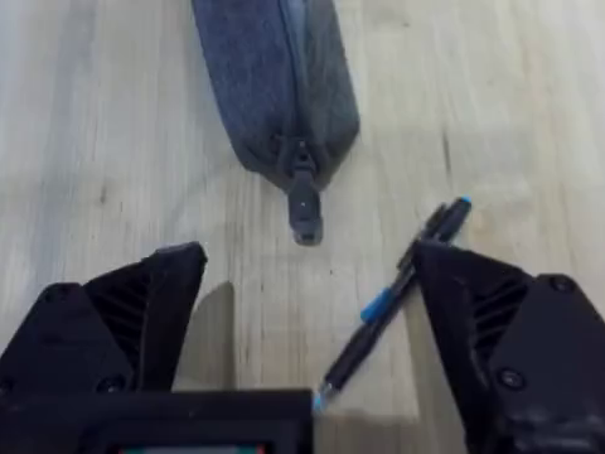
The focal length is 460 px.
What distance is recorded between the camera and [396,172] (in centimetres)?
28.0

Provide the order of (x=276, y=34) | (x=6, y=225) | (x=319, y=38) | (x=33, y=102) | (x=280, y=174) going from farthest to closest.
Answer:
(x=33, y=102) → (x=6, y=225) → (x=280, y=174) → (x=319, y=38) → (x=276, y=34)

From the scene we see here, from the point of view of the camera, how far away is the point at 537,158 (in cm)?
28.0

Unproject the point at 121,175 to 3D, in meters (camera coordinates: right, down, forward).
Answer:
(-0.111, -0.032, 0.284)

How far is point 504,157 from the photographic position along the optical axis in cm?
28.1

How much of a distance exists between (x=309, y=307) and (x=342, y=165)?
3.46 inches

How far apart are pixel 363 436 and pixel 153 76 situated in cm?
25.3

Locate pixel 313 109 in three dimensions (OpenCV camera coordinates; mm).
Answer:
(6, -61, 236)

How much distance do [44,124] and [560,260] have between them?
0.325 meters

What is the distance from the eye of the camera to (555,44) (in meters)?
0.302

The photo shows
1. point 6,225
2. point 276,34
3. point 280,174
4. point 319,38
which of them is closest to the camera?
point 276,34

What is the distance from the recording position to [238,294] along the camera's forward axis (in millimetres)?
262

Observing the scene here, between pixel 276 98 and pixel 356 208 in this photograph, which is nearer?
pixel 276 98

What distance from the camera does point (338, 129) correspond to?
257 mm

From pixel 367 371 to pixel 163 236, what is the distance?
140 millimetres

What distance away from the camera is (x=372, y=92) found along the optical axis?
0.295m

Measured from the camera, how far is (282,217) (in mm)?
274

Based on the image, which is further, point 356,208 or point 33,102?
point 33,102

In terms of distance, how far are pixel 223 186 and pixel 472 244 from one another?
0.494 feet

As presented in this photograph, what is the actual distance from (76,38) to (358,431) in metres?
0.306

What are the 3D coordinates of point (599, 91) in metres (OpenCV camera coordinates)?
(0.190, -0.087, 0.292)

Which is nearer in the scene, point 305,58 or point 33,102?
point 305,58

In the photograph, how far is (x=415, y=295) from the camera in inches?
10.16
